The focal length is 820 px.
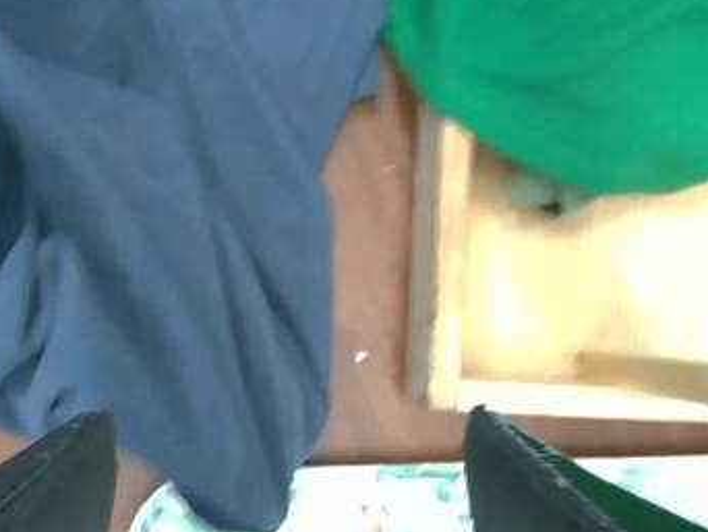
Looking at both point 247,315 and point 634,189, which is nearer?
point 247,315

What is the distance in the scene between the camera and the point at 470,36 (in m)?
0.41

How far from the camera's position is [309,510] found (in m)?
0.44

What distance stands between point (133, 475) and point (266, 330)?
4.51 inches

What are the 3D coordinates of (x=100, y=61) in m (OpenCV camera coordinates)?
(-0.134, -0.108, 0.429)

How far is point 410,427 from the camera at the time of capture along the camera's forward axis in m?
0.45

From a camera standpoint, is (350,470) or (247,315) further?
(350,470)

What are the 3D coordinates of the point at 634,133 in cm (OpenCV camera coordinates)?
(13.6, -6.4, 41.1)

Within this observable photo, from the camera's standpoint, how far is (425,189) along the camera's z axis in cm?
43.8

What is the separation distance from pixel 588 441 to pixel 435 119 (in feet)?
0.66

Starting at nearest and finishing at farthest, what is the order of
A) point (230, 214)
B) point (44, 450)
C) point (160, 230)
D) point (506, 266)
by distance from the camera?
point (44, 450) → point (160, 230) → point (230, 214) → point (506, 266)

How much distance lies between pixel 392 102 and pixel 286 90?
61mm

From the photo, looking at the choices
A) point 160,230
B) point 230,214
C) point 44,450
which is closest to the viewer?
point 44,450

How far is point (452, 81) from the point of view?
1.336 feet

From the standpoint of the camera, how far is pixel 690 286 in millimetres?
475

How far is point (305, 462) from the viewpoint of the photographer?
0.45m

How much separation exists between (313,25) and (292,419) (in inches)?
8.04

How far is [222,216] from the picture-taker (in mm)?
426

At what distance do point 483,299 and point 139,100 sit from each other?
21.3 cm

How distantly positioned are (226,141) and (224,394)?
0.13 meters

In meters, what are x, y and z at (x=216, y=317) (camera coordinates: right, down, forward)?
(-0.067, 0.025, 0.393)

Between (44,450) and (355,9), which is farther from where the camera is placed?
(355,9)

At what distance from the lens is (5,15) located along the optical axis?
41.1cm
